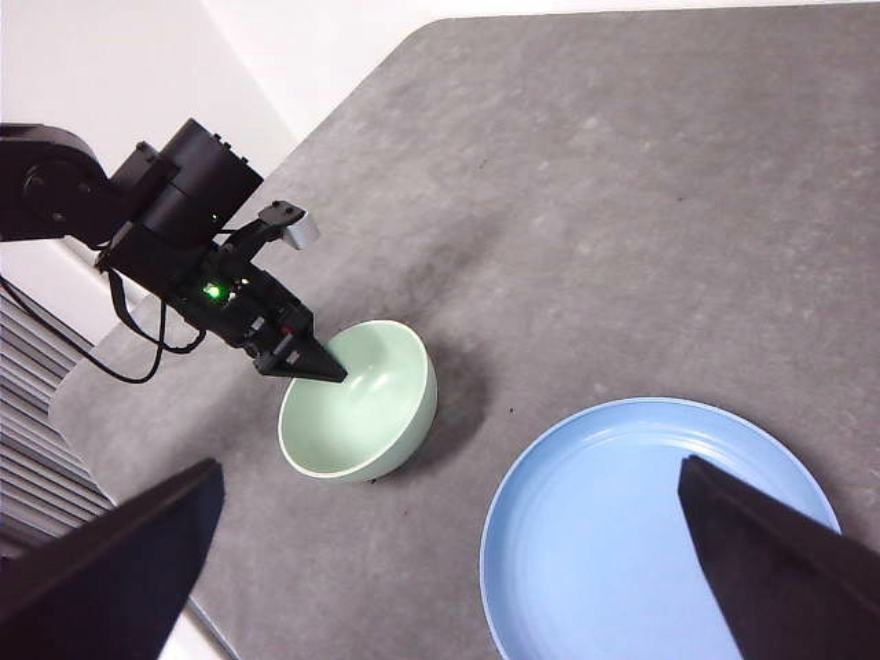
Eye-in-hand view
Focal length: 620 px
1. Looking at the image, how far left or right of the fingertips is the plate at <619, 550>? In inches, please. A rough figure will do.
The left/right gap between the gripper fingers and the plate at <619, 550> measures 4 in to the right.
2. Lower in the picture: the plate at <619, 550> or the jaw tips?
The plate at <619, 550> is lower in the picture.
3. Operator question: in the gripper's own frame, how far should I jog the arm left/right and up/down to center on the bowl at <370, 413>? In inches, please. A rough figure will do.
Aligning the claw with the bowl at <370, 413> in the gripper frame takes 3 in to the left and 7 in down.
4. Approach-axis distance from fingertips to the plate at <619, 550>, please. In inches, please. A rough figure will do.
Moving straight along its axis, the tool tip reaches the level of the plate at <619, 550> after 8 in.
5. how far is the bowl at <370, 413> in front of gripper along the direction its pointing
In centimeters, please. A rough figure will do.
Projected onto the approach axis, the distance from the fingertips to the bowl at <370, 413> comes to 36 cm.
